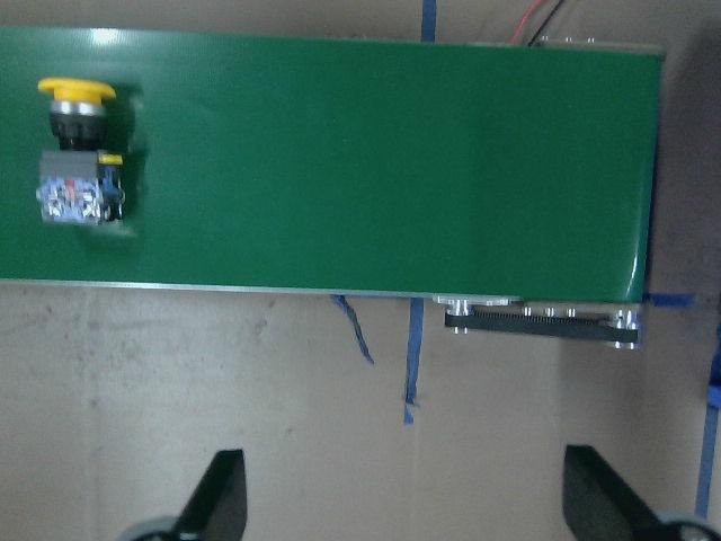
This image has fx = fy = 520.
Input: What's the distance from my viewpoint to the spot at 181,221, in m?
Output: 0.321
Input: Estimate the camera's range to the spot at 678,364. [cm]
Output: 40.7
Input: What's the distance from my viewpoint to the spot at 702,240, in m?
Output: 0.398
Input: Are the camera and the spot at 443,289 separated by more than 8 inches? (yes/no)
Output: Yes
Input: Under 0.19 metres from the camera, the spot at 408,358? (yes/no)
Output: No
